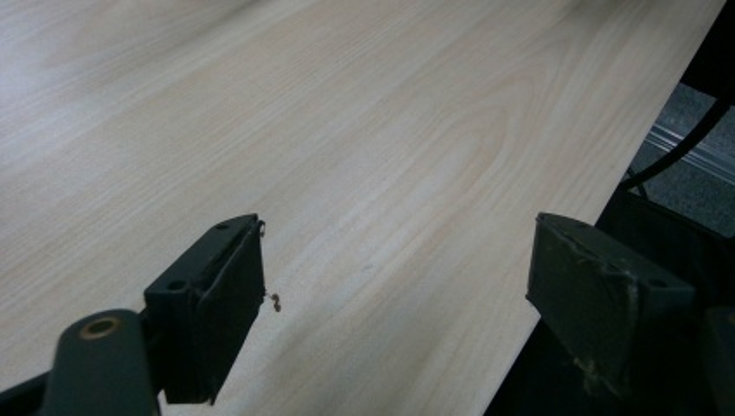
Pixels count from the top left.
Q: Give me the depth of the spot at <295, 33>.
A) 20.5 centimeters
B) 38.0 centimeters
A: A
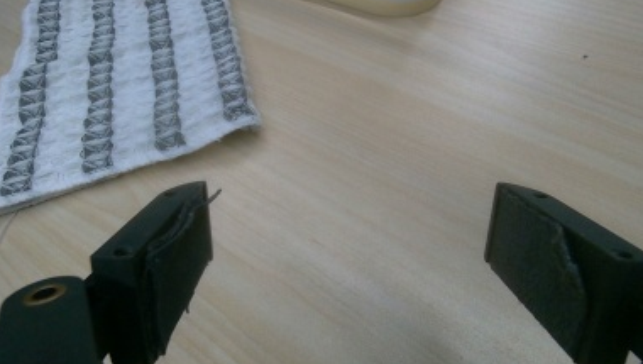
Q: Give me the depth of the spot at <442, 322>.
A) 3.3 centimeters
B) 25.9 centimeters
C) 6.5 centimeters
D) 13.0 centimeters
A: D
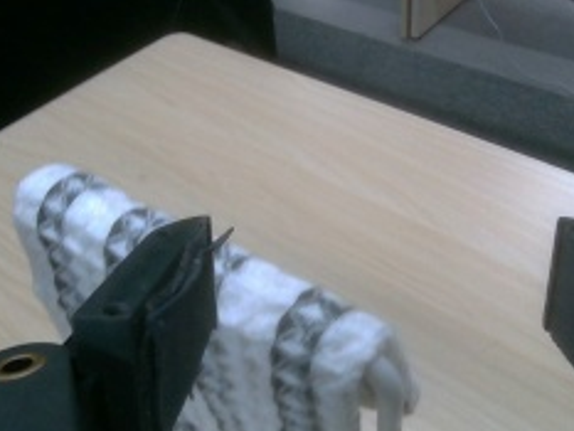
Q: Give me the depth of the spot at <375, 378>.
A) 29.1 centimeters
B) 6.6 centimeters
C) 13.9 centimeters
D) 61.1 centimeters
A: C
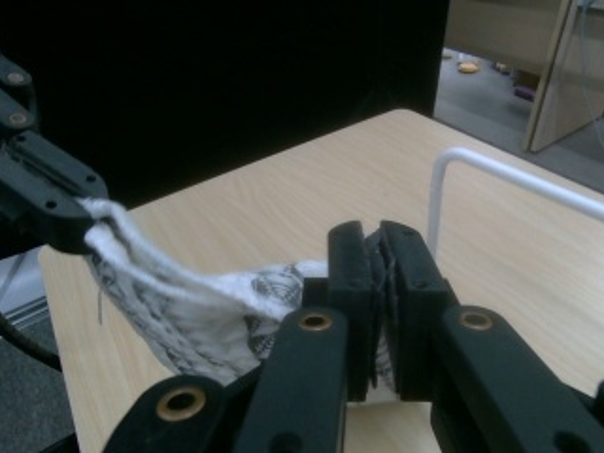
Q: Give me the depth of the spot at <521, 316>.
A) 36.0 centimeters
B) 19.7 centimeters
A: A
